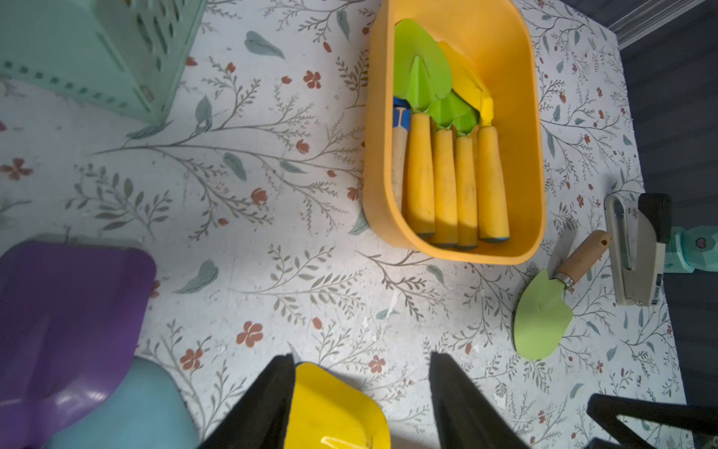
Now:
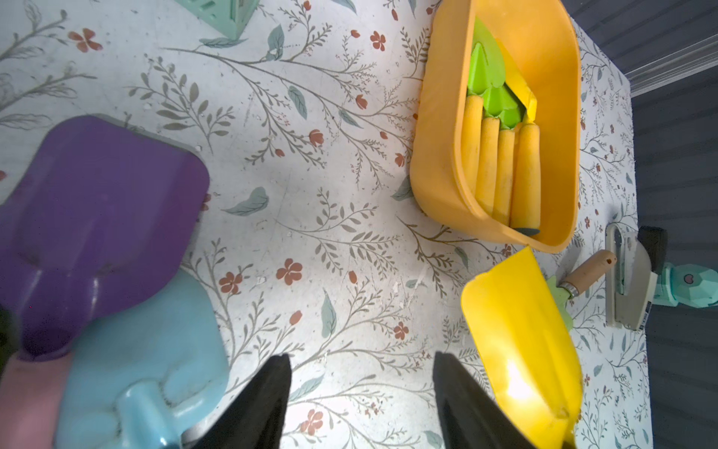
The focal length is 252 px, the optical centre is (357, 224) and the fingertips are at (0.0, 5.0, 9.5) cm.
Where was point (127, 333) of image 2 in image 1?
[92, 434]
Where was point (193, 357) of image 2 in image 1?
[160, 441]
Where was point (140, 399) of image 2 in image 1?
out of view
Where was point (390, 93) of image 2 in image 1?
[333, 129]
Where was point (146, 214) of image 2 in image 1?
[92, 322]
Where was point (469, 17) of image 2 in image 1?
[388, 42]
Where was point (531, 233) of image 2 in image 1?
[499, 242]
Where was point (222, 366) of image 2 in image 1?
[193, 439]
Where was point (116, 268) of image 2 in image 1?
[66, 383]
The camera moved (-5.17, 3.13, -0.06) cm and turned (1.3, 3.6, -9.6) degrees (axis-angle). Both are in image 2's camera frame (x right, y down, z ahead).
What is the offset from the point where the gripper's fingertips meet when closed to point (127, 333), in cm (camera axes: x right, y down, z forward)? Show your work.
Match in image 1: (92, 434)
Lens distortion: small
With the camera's turn undone = (92, 434) rotated by (-1.3, -3.6, 9.6) degrees = (15, 407)
Disparity in x = 15 - 127 = -112 px
Pixels from centre = 15 - 357 = -342 px
Depth = (focal length · move right - pixels from centre · move ahead) / disparity = (252 · (-5.17) - (-342) · (-0.06)) / (-112) = (-1302.84 - 20.52) / (-112) = -1323.36 / (-112) = 11.8 cm
Right of the camera ≈ -10.8 cm
Down from the camera ≈ 4.8 cm
Offset = (right, down, depth) - fingertips = (-10.8, 4.8, 11.8) - (0.0, 5.0, 9.5) = (-10.8, -0.2, 2.3) cm
Is that point where the fingertips would close? no
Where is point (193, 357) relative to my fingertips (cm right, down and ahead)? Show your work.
Match in image 1: (160, 441)
Lens distortion: small
With the camera's turn undone = (160, 441) rotated by (-1.3, -3.6, 9.6) degrees = (91, 424)
Disparity in x = 91 - 193 = -102 px
Pixels from centre = 91 - 357 = -266 px
Depth = (focal length · move right - pixels from centre · move ahead) / disparity = (252 · (-5.17) - (-266) · (-0.06)) / (-102) = (-1302.84 - 15.96) / (-102) = -1318.8 / (-102) = 12.9 cm
Right of the camera ≈ -8.4 cm
Down from the camera ≈ 6.4 cm
Offset = (right, down, depth) - fingertips = (-8.4, 6.4, 12.9) - (0.0, 5.0, 9.5) = (-8.4, 1.4, 3.4) cm
Is that point where the fingertips would close? no
